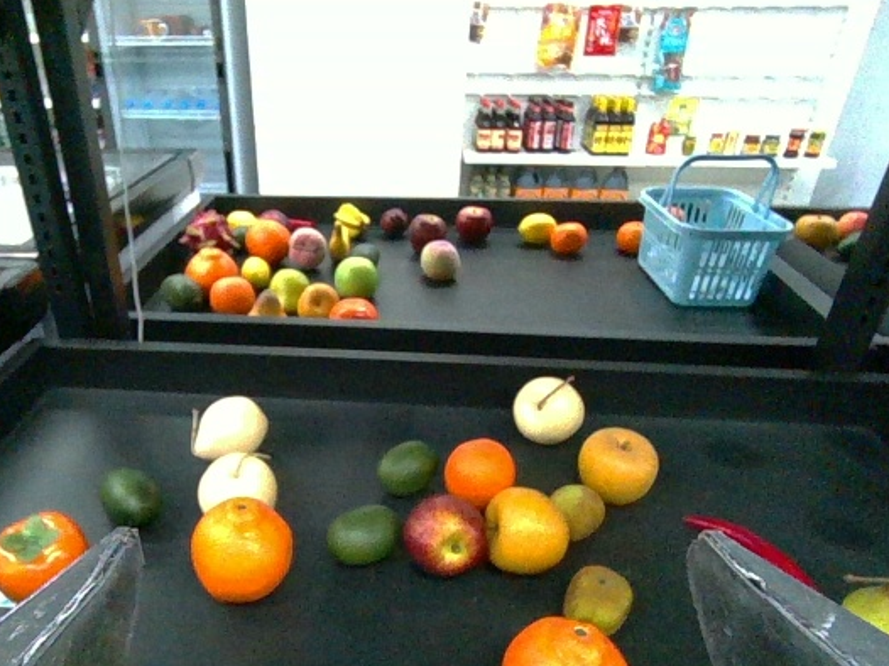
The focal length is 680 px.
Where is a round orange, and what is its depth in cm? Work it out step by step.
Pixel: (266, 237)
Endpoints: (247, 230), (287, 248)
Apparent size = sqrt((287 - 247)^2 + (248 - 230)^2) = 44 px
Actual size ≈ 9.4 cm
Distance from the camera = focal length * actual size / apparent size = 680 * 9.4 / 44 = 145.3 cm
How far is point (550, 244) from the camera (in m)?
1.51
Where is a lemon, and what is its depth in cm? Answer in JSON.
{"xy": [536, 227], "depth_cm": 153.2}
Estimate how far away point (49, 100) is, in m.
0.84
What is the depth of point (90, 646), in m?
0.08
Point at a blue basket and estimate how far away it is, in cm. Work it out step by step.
Pixel: (705, 257)
Endpoints: (644, 231), (790, 231)
Apparent size = 790 - 644 = 146 px
Actual size ≈ 25.6 cm
Distance from the camera = focal length * actual size / apparent size = 680 * 25.6 / 146 = 119.2 cm
